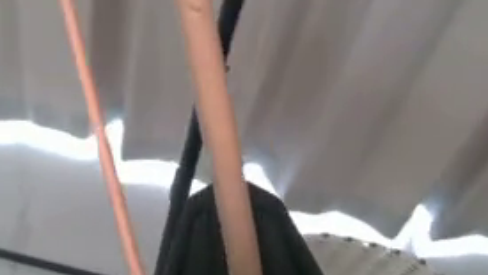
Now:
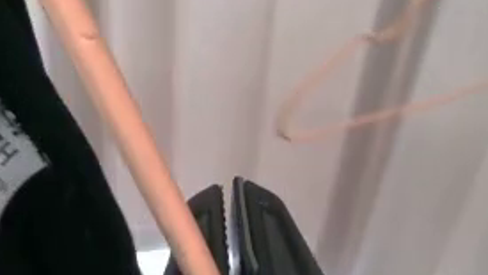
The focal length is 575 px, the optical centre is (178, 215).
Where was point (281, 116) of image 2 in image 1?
out of view
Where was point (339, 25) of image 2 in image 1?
out of view
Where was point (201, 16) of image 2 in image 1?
out of view
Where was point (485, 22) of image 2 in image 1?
out of view
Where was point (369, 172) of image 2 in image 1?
out of view
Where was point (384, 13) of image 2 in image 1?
out of view
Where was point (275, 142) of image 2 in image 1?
out of view
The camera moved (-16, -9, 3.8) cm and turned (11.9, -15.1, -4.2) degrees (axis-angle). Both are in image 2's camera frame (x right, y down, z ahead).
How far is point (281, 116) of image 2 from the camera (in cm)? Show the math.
In image 1: out of view, so can't triangulate
Estimated depth ~ 107.5 cm
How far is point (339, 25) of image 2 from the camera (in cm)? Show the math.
In image 1: out of view, so can't triangulate
Estimated depth ~ 90.5 cm
